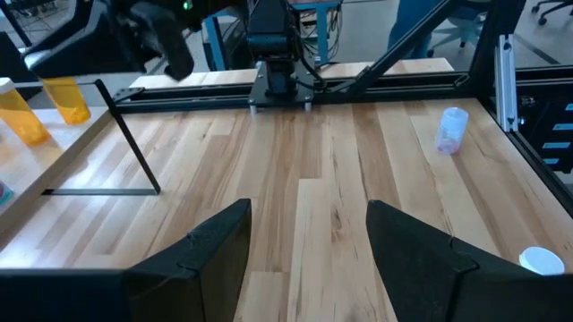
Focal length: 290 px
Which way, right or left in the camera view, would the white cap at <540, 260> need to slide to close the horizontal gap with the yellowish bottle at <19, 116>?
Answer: Left
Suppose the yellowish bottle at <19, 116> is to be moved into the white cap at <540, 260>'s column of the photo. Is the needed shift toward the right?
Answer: Yes
